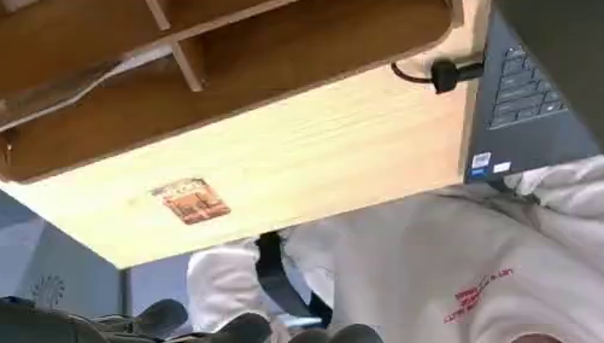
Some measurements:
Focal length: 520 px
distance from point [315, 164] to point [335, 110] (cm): 8.6
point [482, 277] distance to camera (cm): 73.6
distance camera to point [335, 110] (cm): 44.2
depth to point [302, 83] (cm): 20.2
